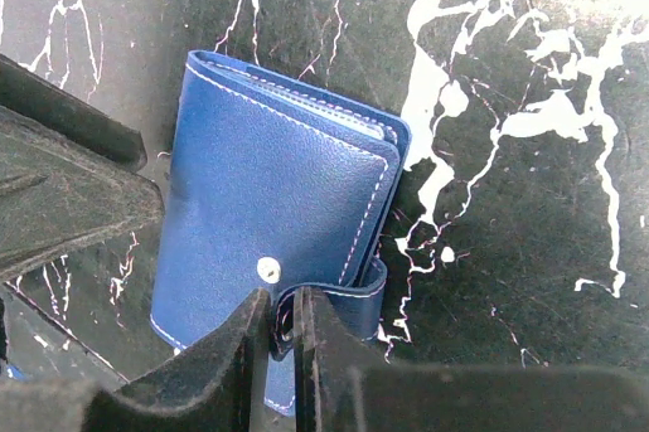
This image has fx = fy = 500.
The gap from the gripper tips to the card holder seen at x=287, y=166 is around 3.8 cm.
